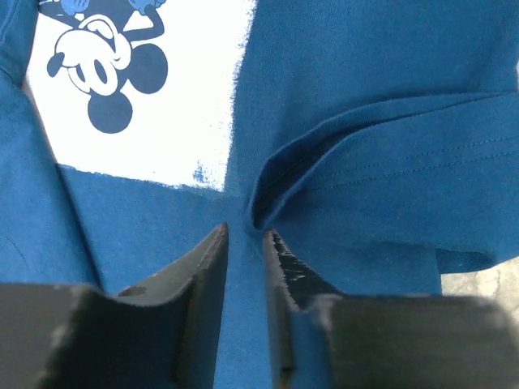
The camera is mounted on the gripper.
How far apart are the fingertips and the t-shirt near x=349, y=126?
7.0 cm
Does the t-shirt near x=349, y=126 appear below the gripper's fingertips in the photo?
no
